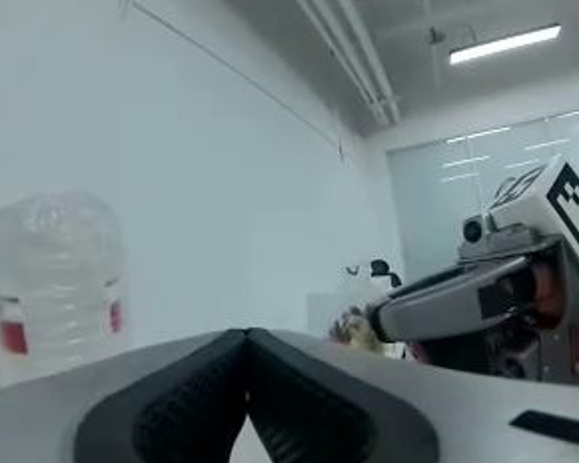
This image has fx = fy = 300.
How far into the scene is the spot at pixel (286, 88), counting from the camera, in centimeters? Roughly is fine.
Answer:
196
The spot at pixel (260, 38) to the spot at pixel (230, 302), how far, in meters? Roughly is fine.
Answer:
1.63
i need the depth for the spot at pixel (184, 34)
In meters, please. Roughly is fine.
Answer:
1.11
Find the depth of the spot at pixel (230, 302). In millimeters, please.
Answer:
1261
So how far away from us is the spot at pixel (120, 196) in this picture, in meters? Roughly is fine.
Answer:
0.83
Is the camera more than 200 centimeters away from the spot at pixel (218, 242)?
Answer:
Nope
